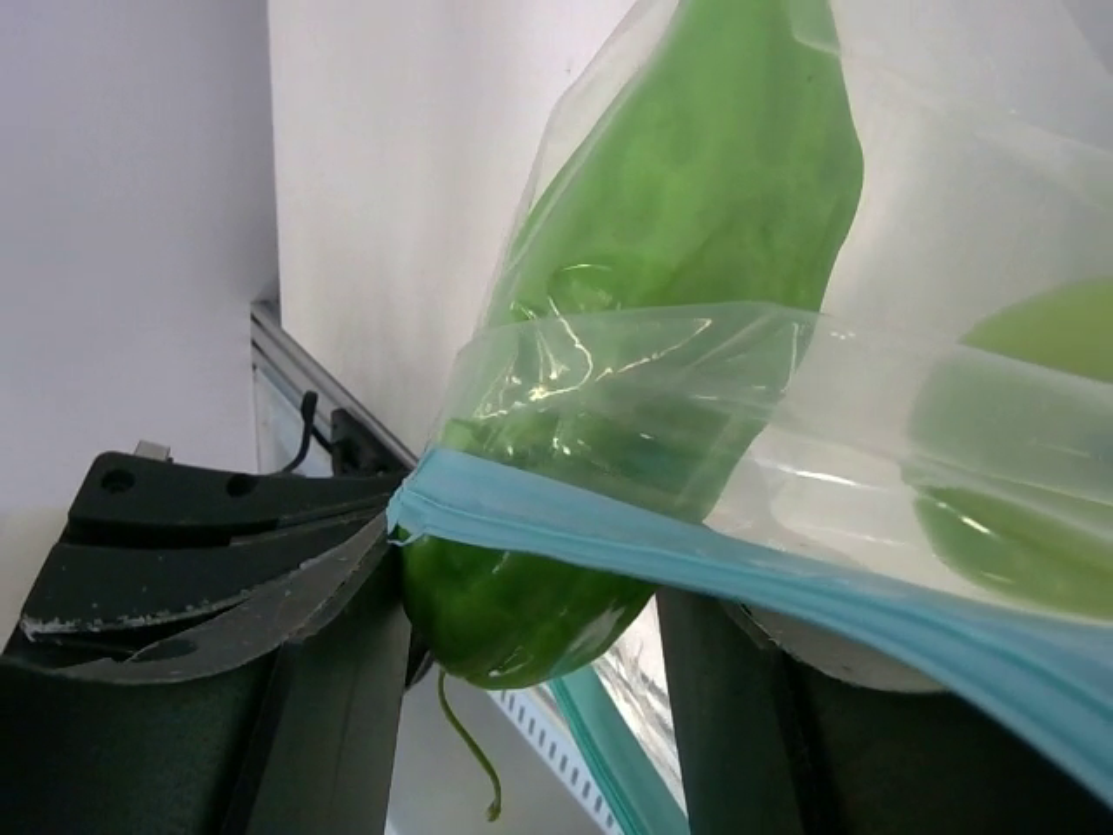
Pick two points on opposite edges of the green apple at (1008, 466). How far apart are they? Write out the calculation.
Actual size ≈ 8.5 cm
Opposite edges: (1008, 308), (1008, 594)
Size in pixels = 594 − 308 = 286 px
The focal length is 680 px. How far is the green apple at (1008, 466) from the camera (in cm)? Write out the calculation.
Depth = focal length × actual size ÷ size in pixels = 680 × 8.5 ÷ 286 = 20.2 cm
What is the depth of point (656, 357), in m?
0.100
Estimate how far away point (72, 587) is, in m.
0.165
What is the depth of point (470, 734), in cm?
54.1
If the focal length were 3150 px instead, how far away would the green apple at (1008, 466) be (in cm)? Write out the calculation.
Depth = focal length × actual size ÷ size in pixels = 3150 × 8.5 ÷ 286 = 93.6 cm
